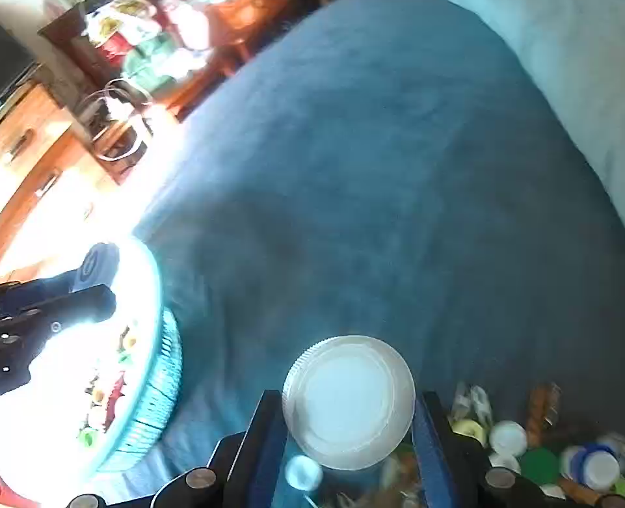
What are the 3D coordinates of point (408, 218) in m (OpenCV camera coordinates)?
(0.118, -0.046, 0.487)

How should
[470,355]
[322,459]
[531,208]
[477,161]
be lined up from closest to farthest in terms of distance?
[322,459] → [470,355] → [531,208] → [477,161]

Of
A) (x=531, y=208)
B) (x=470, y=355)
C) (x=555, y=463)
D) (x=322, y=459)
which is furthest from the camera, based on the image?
(x=531, y=208)

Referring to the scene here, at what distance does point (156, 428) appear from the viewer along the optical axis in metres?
0.399

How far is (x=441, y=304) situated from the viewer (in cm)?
40.5

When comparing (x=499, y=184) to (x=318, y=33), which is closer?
(x=499, y=184)

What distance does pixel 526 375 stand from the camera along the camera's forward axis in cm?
33.0

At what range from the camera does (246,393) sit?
41.9cm

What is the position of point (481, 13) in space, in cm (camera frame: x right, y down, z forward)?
(34.4, -53.2, 69.5)

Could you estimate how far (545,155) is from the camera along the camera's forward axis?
46.9 centimetres

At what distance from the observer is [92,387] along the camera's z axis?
490 mm

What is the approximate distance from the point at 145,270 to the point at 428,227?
33.7 cm

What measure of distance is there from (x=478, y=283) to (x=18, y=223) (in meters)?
1.328

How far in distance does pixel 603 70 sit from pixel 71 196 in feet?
4.837

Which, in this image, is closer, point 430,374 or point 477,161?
point 430,374

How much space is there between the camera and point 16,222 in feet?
3.426

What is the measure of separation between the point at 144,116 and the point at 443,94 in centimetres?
116.5

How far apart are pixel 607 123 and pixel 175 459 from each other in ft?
2.123

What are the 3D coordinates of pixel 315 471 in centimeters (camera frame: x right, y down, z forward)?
(-0.1, 20.2, 33.5)

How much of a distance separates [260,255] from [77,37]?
1.459m

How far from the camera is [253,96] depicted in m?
0.823

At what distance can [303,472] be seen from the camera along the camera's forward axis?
0.337 meters

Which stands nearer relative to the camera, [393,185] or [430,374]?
[430,374]
